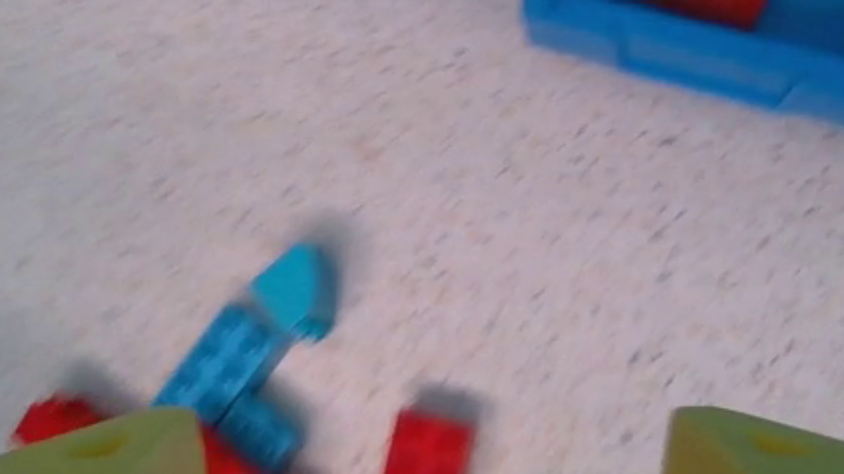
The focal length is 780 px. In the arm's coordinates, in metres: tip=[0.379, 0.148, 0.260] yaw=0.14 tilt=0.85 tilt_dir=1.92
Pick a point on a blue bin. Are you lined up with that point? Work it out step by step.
Blue bin: at (677, 58)
Going straight down, the gripper lands at: (570, 448)
Error right in the picture ≈ 0.057 m
Error up in the picture ≈ 0.148 m
Picture right, in the arm's axes = (cos(yaw), sin(yaw)) = (cos(0.14), sin(0.14)) = (0.990, 0.140)
Picture up, in the arm's axes = (-sin(yaw), cos(yaw)) = (-0.140, 0.990)
Move = error right × picture right + error up × picture up = 0.057 × (0.990, 0.140) + 0.148 × (-0.140, 0.990) = (0.036, 0.154) m
Goal = tip + move = (0.379, 0.148) + (0.036, 0.154) = (0.415, 0.302) m
Length of the move = √(0.036² + 0.154²) = 0.158 m
Lined up (within 0.02 m)? 0.158 ≥ 0.02, so no
